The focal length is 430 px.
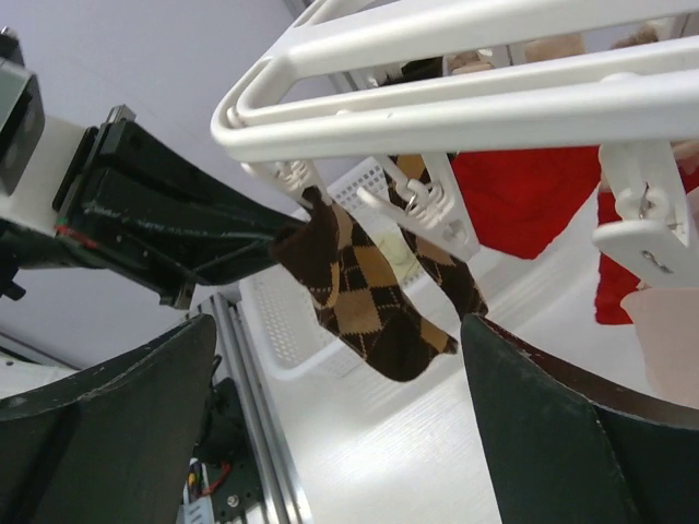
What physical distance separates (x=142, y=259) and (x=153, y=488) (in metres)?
0.15

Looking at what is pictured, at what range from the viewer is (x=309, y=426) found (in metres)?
0.55

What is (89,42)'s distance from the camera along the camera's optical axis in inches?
20.86

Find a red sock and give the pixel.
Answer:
[524,197]

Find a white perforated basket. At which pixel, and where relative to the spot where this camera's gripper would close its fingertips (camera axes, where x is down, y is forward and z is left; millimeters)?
(285, 317), offset (57, 492, 92)

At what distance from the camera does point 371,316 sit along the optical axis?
264 mm

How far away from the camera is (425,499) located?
436 mm

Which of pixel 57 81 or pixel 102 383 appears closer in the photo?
pixel 102 383

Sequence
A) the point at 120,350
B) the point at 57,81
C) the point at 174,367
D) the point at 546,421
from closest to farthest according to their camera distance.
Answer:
the point at 546,421 → the point at 174,367 → the point at 57,81 → the point at 120,350

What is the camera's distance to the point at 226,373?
678 mm

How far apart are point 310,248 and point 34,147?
0.438 ft

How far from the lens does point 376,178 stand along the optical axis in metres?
0.67

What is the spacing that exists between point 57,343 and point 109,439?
0.83m

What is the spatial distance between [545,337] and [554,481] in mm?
433

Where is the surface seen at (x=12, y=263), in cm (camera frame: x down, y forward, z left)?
(-0.1, 26.9, 21.4)

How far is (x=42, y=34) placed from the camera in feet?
1.68

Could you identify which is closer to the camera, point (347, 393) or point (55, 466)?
point (55, 466)

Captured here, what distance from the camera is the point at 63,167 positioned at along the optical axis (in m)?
0.20

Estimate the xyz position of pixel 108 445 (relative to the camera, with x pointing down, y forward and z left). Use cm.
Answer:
(3.4, 8.1, 4.6)
